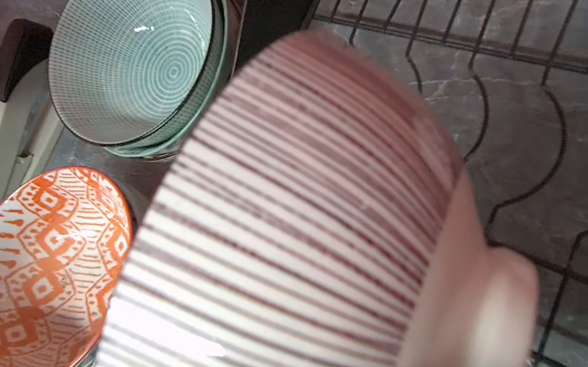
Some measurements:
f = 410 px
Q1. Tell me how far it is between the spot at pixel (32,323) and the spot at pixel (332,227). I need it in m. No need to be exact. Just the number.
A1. 0.27

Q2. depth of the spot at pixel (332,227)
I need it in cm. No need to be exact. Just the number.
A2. 6

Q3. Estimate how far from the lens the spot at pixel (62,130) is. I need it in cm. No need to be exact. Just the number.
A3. 37

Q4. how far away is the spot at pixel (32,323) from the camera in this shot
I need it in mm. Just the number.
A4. 258

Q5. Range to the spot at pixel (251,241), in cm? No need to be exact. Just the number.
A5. 6

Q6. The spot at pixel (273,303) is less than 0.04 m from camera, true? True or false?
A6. False.

